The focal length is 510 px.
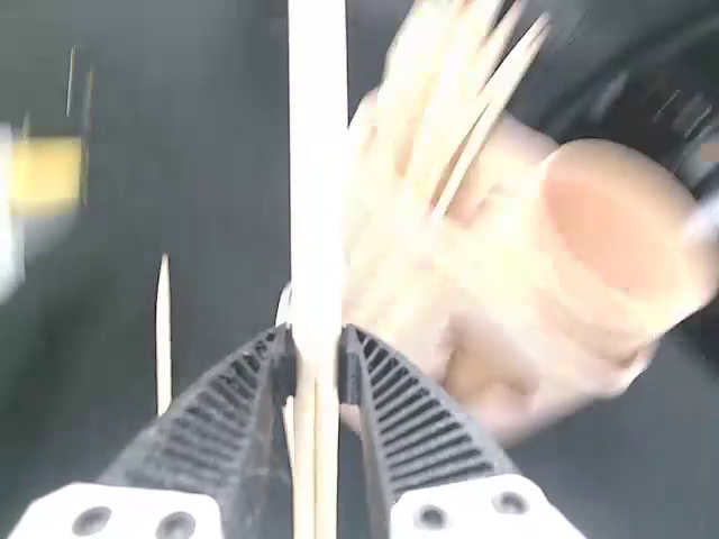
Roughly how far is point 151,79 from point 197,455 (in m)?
0.356

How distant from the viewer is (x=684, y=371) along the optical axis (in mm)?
386

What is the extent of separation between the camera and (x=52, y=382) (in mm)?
267

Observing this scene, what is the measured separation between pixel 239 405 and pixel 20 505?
0.699ft

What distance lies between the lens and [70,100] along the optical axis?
347 mm

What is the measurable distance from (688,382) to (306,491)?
1.189ft

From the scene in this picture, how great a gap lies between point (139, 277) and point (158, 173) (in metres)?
0.077

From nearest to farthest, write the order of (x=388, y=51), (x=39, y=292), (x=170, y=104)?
(x=39, y=292) < (x=170, y=104) < (x=388, y=51)

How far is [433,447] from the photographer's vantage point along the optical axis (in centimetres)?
8.8

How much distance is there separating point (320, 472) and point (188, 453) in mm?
56

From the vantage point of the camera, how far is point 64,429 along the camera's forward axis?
0.259 m

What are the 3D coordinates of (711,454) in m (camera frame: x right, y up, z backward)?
(0.251, -0.134, -0.355)

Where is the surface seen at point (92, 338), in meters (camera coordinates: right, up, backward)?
(-0.143, -0.042, -0.282)

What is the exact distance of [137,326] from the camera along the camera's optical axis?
0.957 ft

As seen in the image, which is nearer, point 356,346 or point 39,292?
point 356,346

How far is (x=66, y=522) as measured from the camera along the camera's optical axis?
6.9 centimetres

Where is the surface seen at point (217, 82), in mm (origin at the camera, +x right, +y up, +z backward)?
(-104, 137, -390)

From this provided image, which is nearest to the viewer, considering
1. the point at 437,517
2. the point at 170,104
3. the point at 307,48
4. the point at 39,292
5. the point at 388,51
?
the point at 437,517

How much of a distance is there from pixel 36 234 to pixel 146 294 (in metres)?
0.073

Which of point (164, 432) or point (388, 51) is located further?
point (388, 51)

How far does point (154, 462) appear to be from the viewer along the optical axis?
82mm

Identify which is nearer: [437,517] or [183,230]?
[437,517]

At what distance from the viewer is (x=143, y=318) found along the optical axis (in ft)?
0.967
